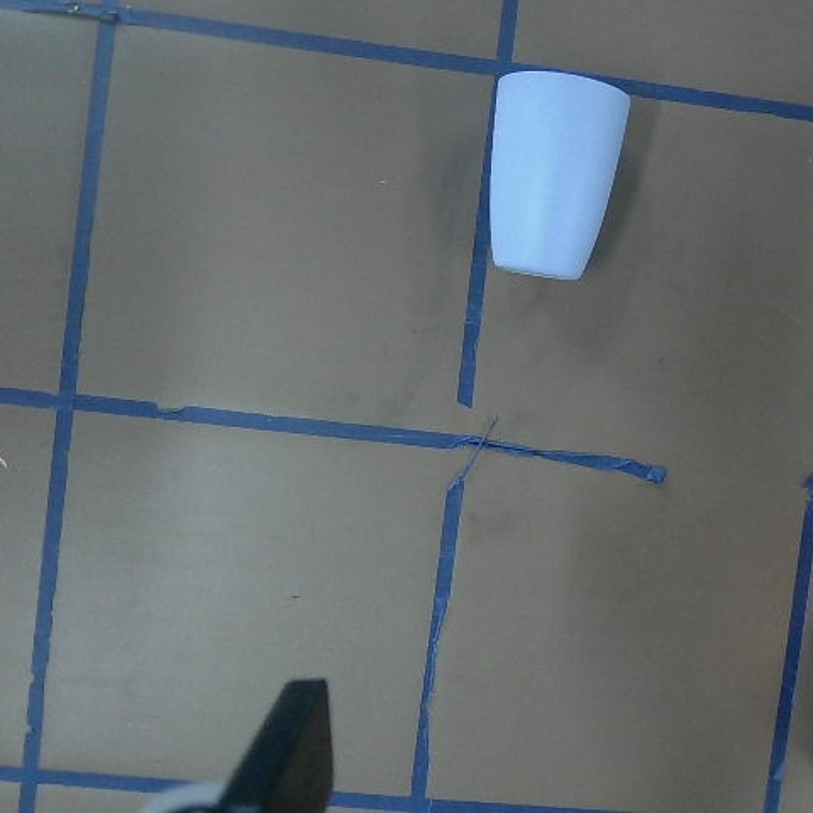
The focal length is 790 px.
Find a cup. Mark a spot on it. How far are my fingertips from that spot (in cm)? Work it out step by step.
Where the fingertips would meet: at (568, 692), depth ~ 16.0 cm
Cup: at (561, 122), depth ~ 43.2 cm
Forward = object depth - fingertip depth = 43.2 - 16.0 = 27.2 cm
Right of the fingertips ~ 1.7 cm
Down from the fingertips ~ -21.5 cm
Total distance = sqrt(forward**2 + right**2 + down**2) = sqrt(27.2**2 + 1.7**2 + (-21.5)**2) = 34.7 cm
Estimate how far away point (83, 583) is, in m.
0.490
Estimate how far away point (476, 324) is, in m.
0.507
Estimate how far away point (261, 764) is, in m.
0.115
